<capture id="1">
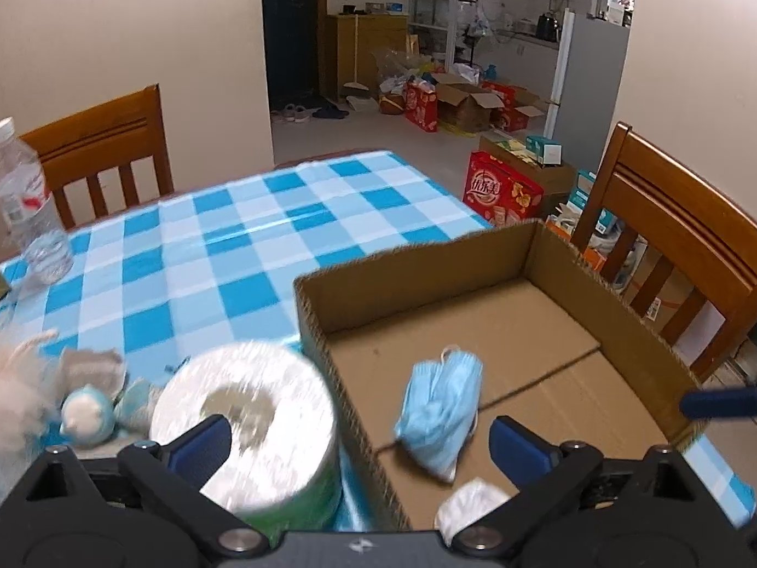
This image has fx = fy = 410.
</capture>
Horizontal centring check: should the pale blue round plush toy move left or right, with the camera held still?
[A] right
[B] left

A

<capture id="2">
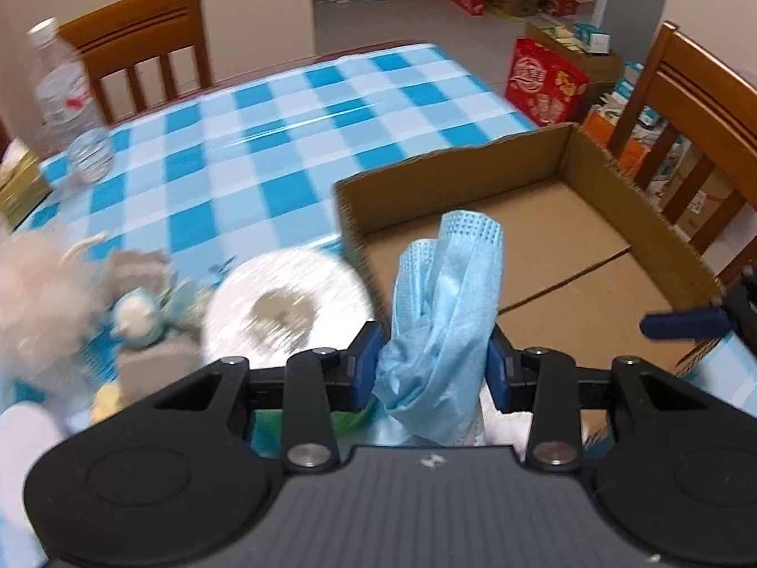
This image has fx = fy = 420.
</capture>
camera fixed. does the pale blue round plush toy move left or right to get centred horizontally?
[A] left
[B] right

B

